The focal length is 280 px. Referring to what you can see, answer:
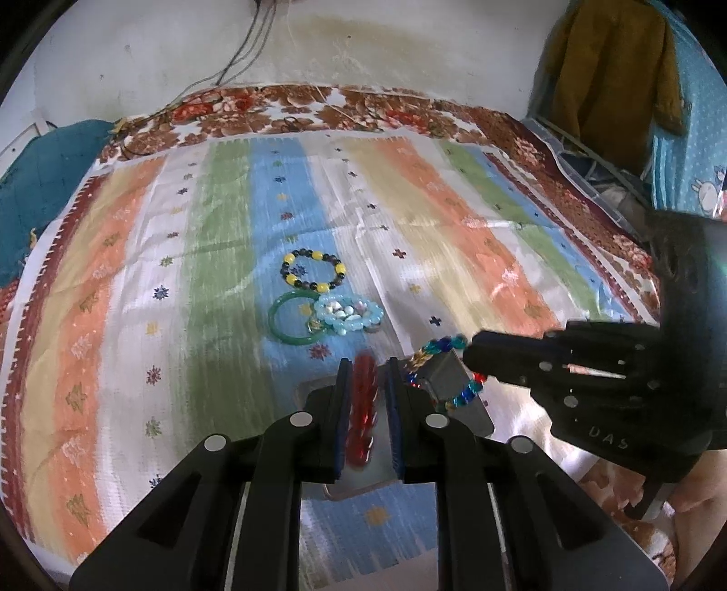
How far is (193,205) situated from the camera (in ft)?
1.273

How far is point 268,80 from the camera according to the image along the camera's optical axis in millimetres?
667

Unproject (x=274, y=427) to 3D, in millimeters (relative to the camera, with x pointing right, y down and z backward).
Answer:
(-27, 37, -72)

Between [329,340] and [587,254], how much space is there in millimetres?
679

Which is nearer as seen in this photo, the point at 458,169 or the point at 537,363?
the point at 537,363

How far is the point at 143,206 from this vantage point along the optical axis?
36.7 cm

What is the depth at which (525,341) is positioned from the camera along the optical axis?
0.454 feet

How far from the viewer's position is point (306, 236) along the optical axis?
0.385 m

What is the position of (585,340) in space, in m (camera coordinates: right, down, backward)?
(0.130, 0.024, -0.130)

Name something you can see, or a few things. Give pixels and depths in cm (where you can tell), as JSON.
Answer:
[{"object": "pale blue bead bracelet", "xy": [350, 314]}, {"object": "striped cloth", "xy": [454, 218], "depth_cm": 48.7}, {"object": "green bangle", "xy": [291, 318]}, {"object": "yellow-and-black bead bracelet", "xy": [313, 268]}, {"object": "red beaded bracelet", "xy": [363, 411]}, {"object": "brown garment", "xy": [613, 68]}]

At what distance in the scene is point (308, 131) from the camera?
2.073ft

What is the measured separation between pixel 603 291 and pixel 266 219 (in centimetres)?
70.7

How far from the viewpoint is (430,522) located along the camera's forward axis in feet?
0.613

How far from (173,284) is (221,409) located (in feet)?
0.600

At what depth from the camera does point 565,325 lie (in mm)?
381

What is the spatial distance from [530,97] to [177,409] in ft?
5.316

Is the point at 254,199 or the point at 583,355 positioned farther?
the point at 254,199
